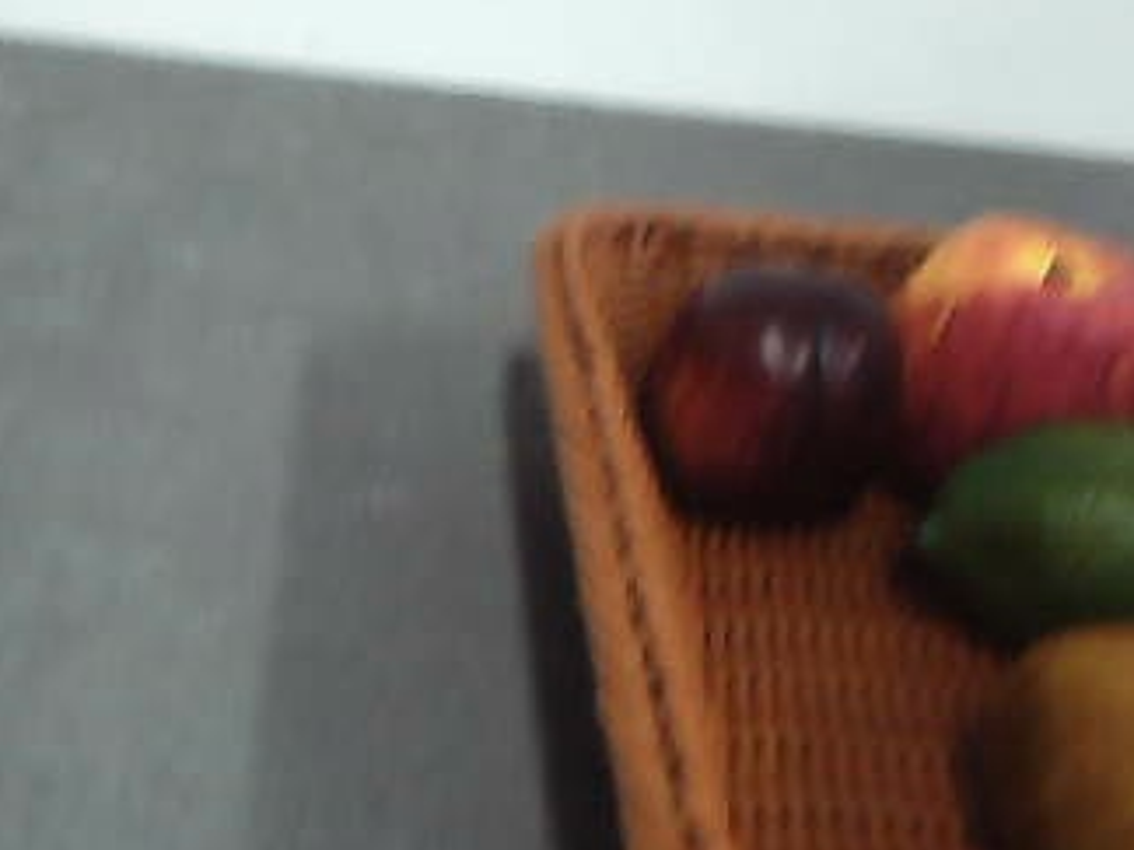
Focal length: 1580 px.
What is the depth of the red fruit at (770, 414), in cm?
38.9
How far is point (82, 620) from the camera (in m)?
0.35
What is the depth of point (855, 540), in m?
0.40
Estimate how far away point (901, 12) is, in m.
0.69
